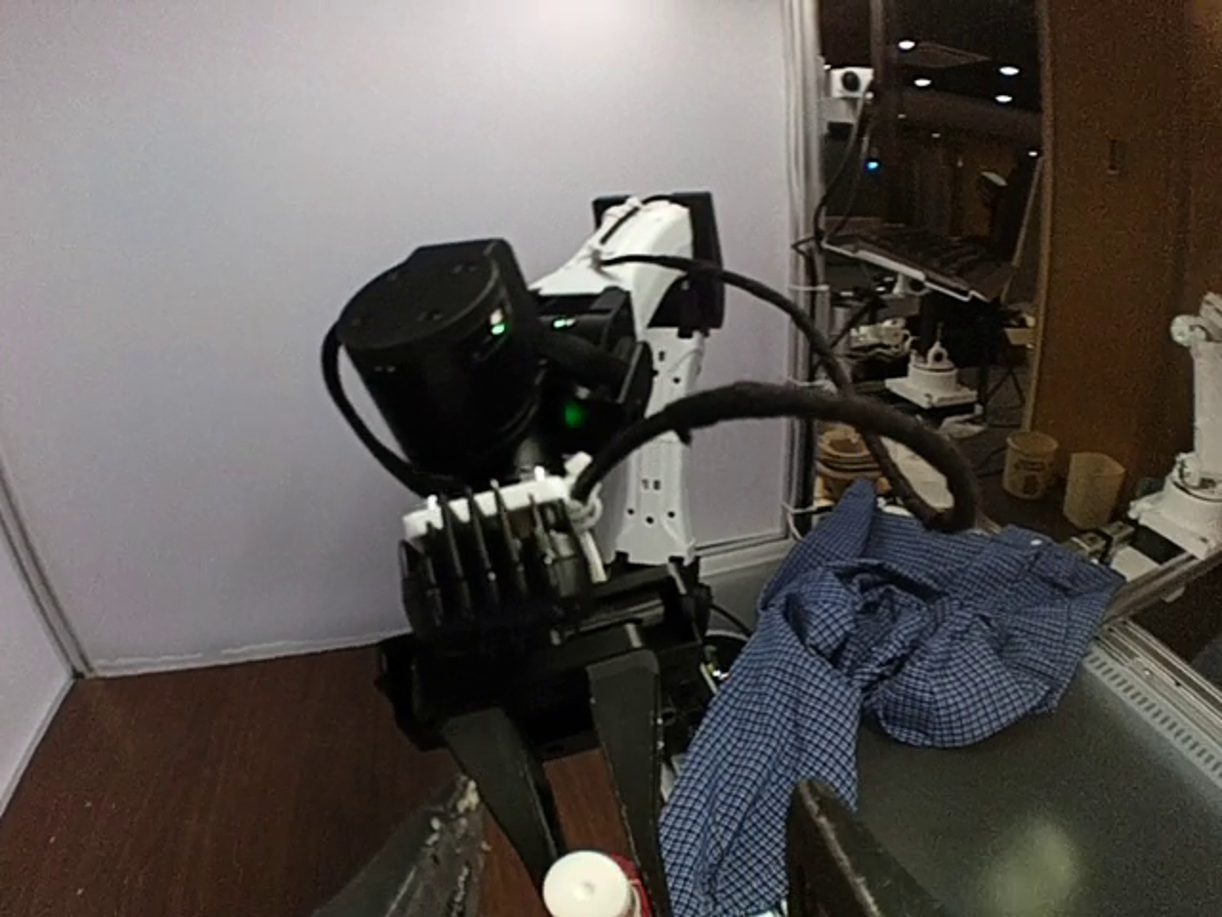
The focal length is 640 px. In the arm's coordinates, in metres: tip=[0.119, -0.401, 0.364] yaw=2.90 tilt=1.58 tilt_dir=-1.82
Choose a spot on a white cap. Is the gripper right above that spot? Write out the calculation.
White cap: at (587, 883)
Spot straight below the gripper: (646, 885)
Gap right in the image ≈ -0.010 m
Gap up in the image ≈ 0.000 m
Image right, in the arm's axes = (cos(yaw), sin(yaw)) = (cos(2.90), sin(2.90)) = (-0.971, 0.239)
Image up, in the arm's axes = (-sin(yaw), cos(yaw)) = (-0.239, -0.971)
Move = gap right × image right + gap up × image up = -0.010 × (-0.971, 0.239) + 0.000 × (-0.239, -0.971) = (0.010, -0.002) m
Goal = tip + move = (0.119, -0.401) + (0.010, -0.002) = (0.129, -0.403) m
Length of the move = √(0.010² + (-0.002)²) = 0.010 m
Lined up (within 0.02 m)? 0.010 < 0.02, so yes
